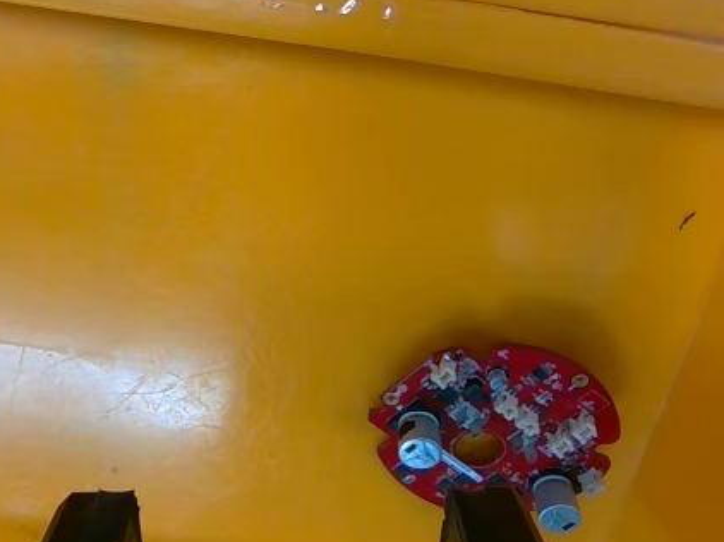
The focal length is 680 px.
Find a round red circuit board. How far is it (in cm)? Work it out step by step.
Position in the image: (517, 412)
Opposite edges: (378, 426), (618, 426)
Apparent size = 618 − 378 = 240 px
True size ≈ 9.0 cm
Distance = focal length × true size / apparent size = 680 × 9.0 / 240 = 25.5 cm
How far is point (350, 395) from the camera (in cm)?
26.4
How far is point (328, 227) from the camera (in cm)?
24.0
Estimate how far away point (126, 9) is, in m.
0.155
